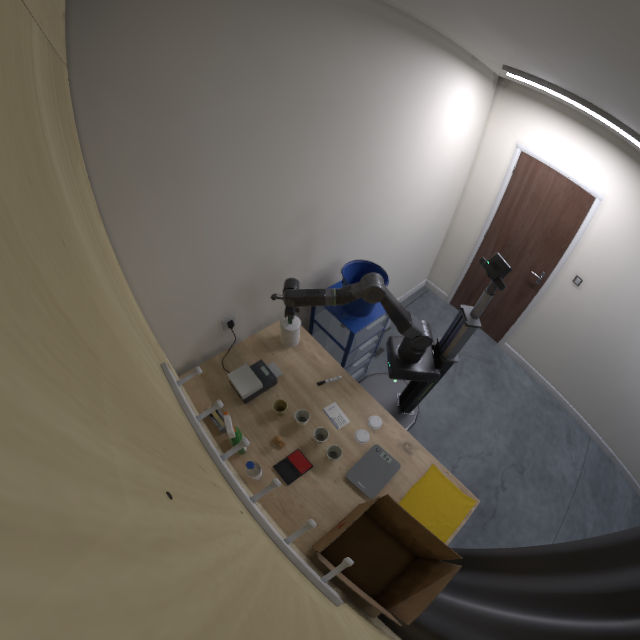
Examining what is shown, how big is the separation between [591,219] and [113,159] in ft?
10.03

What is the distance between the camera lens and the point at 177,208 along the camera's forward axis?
2.803 ft

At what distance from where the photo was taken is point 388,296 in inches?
46.04

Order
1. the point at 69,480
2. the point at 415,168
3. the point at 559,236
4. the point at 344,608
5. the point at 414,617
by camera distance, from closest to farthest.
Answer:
the point at 69,480 → the point at 344,608 → the point at 414,617 → the point at 415,168 → the point at 559,236

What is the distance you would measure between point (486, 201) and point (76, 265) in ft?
9.81

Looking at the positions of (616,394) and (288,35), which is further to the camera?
(616,394)

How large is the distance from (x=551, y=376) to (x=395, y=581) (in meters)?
2.84

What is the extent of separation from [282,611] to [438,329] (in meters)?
3.09

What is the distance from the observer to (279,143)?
3.101 ft

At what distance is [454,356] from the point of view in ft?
4.66

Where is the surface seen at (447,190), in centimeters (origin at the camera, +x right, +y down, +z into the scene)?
(114.5, -116.3, 217.1)

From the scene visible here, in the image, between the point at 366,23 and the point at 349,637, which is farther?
the point at 366,23

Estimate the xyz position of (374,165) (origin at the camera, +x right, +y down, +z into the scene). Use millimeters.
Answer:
(301, -854, 1380)

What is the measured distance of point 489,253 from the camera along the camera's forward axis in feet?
8.21

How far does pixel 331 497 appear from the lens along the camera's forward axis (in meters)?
1.04

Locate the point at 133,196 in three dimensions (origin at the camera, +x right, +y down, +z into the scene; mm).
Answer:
(-600, -397, 709)

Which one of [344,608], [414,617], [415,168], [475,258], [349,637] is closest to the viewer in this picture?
[349,637]

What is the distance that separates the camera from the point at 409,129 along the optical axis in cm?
133.8

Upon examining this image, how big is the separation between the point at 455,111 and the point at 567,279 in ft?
5.90

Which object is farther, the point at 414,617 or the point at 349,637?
the point at 414,617

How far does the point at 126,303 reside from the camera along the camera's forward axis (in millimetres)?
572

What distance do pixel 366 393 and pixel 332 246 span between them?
859mm

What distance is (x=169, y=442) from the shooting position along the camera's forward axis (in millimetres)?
271
